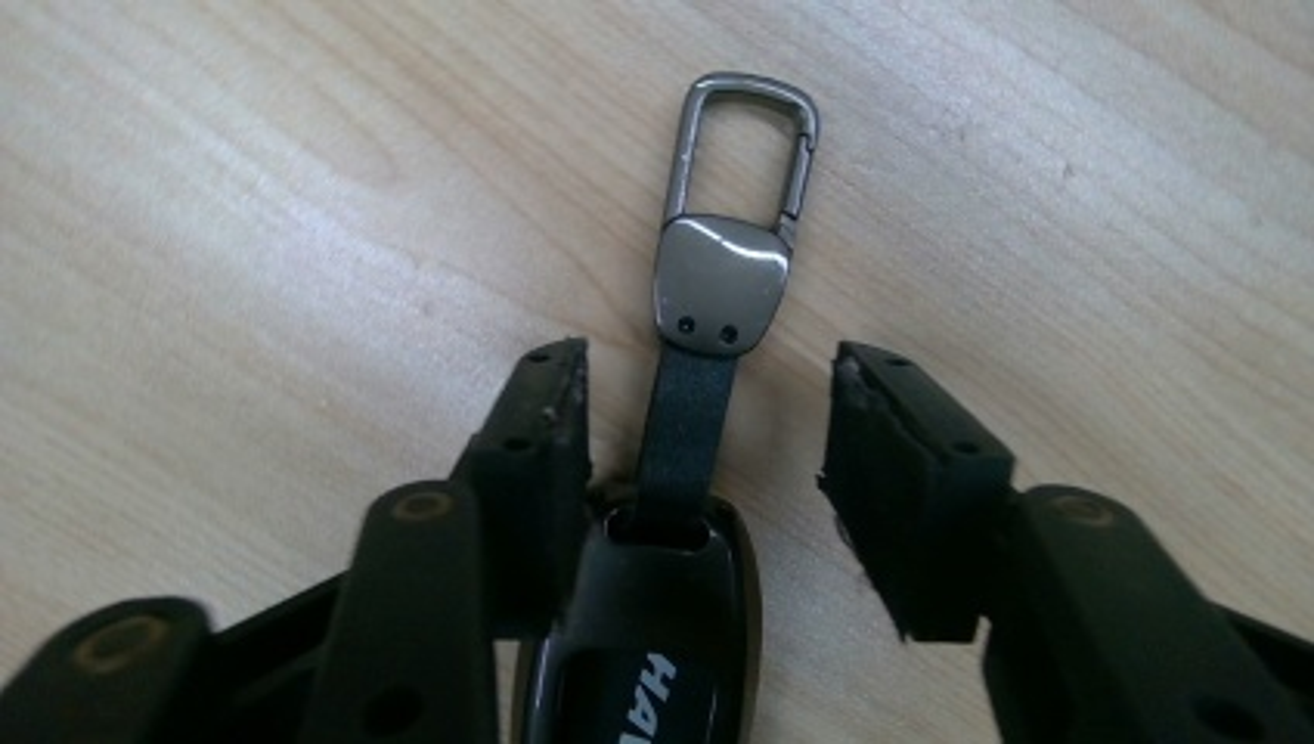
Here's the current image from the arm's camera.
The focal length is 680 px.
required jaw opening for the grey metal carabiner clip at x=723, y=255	2.1 centimetres
